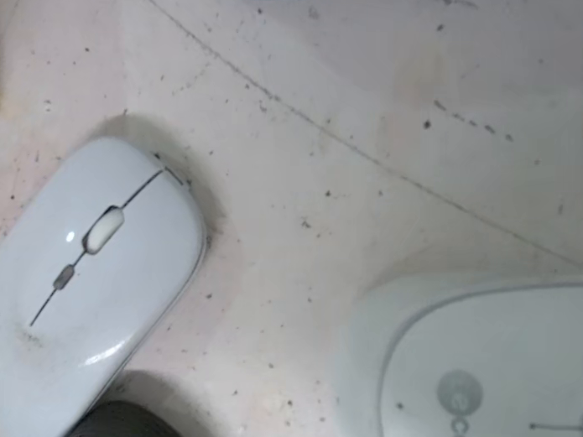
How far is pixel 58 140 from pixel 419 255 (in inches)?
4.97

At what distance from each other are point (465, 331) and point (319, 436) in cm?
6.0

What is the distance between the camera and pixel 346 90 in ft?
0.558

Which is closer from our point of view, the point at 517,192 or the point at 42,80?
the point at 517,192

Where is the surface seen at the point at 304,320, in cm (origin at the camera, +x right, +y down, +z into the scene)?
(0.3, 2.9, 17.1)

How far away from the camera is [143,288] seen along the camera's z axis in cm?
16.0

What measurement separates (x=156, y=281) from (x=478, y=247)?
0.089 metres

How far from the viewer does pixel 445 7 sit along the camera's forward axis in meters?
0.164

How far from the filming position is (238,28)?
0.585 ft

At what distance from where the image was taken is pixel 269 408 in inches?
6.80

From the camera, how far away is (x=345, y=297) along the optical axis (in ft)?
0.553

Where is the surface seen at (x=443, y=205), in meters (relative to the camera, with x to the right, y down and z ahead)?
(0.039, -0.003, 0.163)

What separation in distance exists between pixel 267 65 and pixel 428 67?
0.045 metres

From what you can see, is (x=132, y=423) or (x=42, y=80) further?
(x=42, y=80)

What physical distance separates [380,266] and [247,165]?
49 millimetres

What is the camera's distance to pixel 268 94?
0.575 feet

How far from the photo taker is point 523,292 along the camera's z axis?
13.4 cm

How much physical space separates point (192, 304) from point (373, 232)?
6.0cm

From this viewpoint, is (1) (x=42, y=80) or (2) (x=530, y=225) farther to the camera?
(1) (x=42, y=80)

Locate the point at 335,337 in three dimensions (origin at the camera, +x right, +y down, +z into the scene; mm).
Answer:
(12, 33, 168)

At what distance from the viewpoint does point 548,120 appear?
6.21 inches
